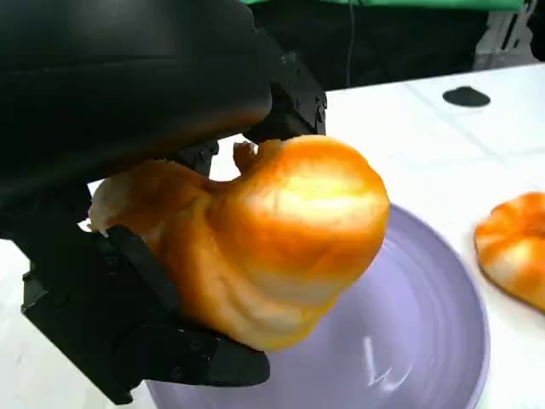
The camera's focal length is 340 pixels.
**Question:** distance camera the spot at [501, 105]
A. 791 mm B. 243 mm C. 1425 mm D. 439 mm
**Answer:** D

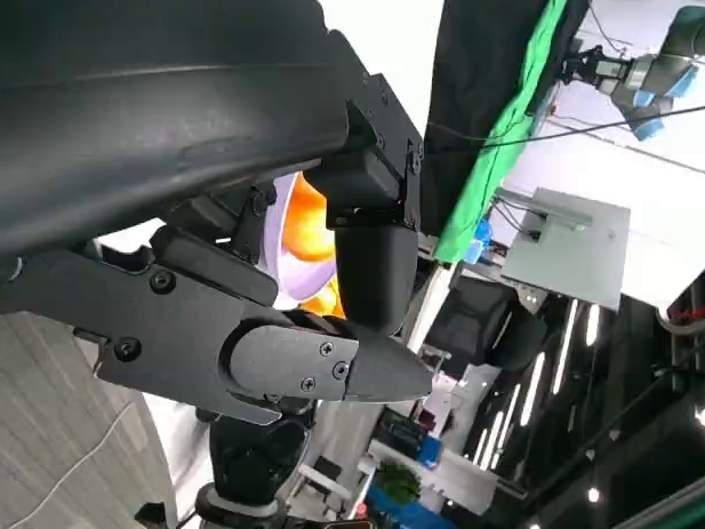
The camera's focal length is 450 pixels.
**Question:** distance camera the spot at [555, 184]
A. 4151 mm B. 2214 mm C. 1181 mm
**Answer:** B

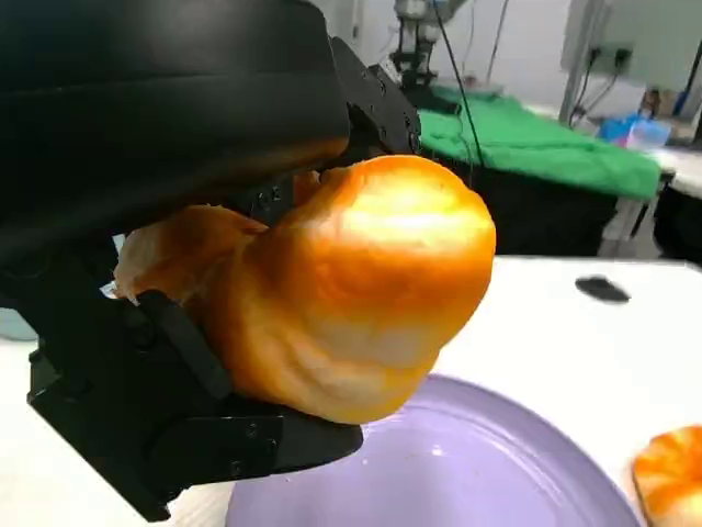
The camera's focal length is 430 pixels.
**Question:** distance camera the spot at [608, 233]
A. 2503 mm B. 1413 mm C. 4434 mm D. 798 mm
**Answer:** D

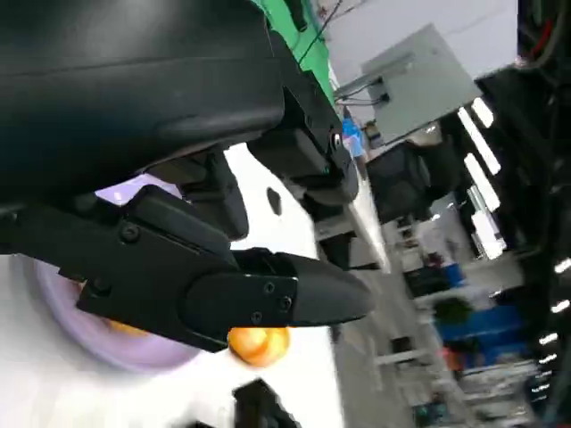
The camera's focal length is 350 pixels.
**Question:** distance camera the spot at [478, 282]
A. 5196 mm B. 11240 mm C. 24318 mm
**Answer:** A

